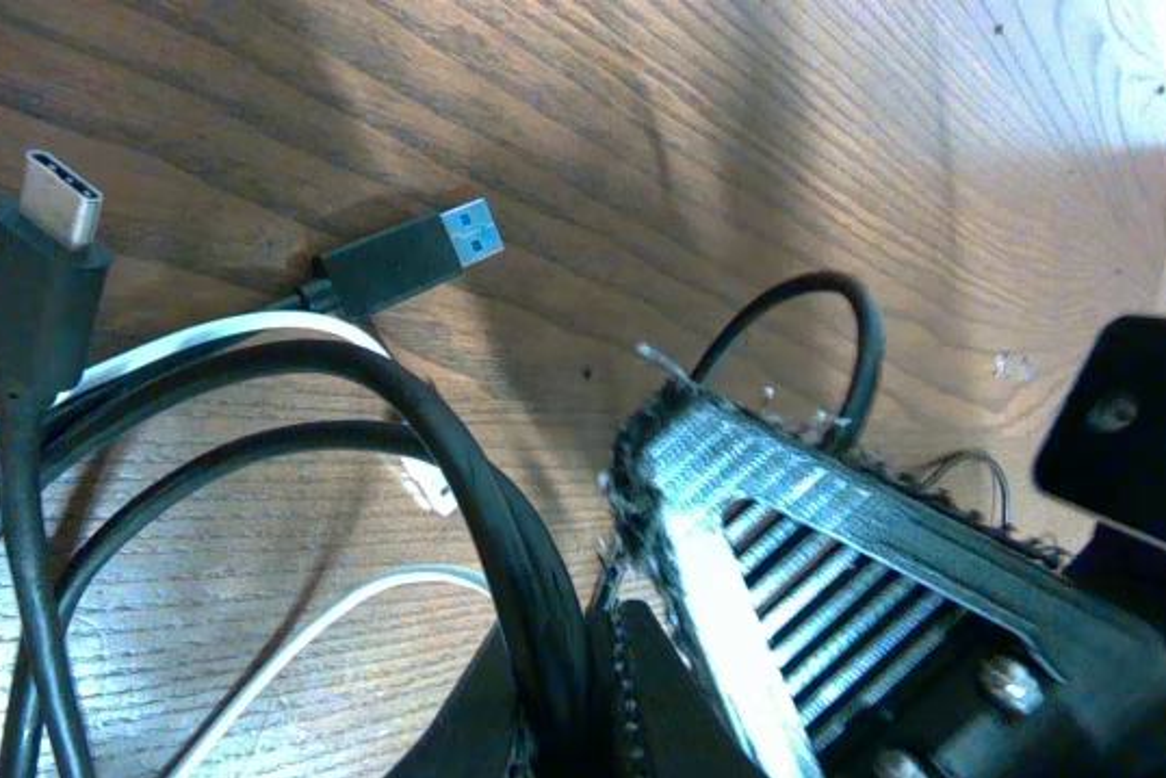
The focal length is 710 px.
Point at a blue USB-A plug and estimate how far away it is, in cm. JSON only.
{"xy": [412, 248], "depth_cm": 14.8}
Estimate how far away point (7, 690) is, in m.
0.115
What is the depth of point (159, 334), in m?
0.122
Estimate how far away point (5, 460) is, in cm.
10.3
